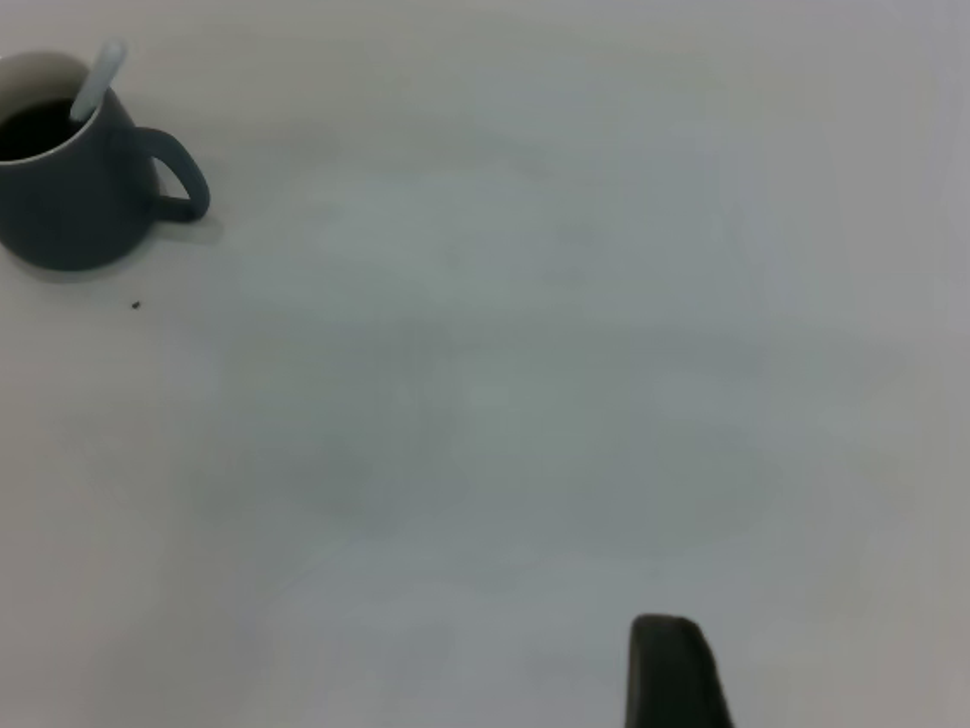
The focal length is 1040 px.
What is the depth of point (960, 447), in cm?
52.3
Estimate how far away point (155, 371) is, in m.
0.546
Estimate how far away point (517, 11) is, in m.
0.684
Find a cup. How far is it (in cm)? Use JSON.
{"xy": [72, 194], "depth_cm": 53.9}
